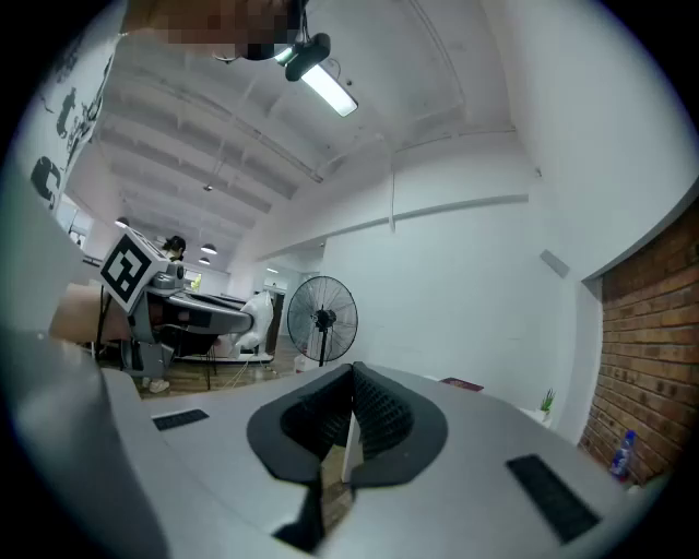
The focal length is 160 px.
Q1. What's farther from the viewpoint: the spot at (442, 174) or the spot at (237, 198)? Format: JSON
A1. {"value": "spot at (237, 198)"}

Q2. Camera-to-spot at (403, 262) range in metres? Round it. Format: JSON
A2. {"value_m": 1.7}

Q3. Identify whichever of the spot at (309, 235) and the spot at (455, 158) lies farther from the camera. Format: JSON
A3. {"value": "spot at (309, 235)"}

Q4. Is the spot at (393, 244) nearer than 4 m to the camera or not? Format: JSON
A4. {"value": true}

Q5. Let me know the depth of the spot at (389, 322). In metres, please. Round it. Format: JSON
A5. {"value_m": 1.6}

